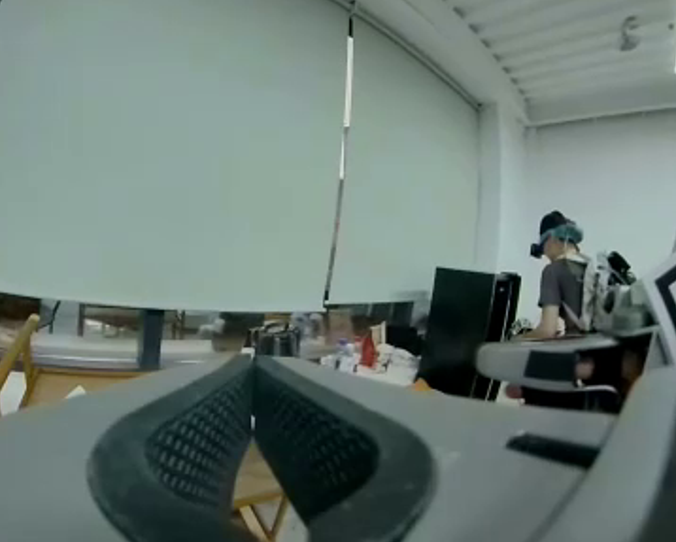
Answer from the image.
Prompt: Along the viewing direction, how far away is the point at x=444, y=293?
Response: The camera is 182.9 centimetres from the point at x=444, y=293.

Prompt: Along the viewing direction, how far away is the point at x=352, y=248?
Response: The camera is 163.8 centimetres from the point at x=352, y=248.

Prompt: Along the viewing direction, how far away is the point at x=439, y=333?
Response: The camera is 184.3 centimetres from the point at x=439, y=333.

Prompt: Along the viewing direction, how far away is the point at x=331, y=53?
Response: The camera is 135.8 centimetres from the point at x=331, y=53.

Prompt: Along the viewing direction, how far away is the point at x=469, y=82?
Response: The camera is 237.1 centimetres from the point at x=469, y=82.

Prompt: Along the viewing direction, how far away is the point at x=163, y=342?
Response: The camera is 132.5 centimetres from the point at x=163, y=342.

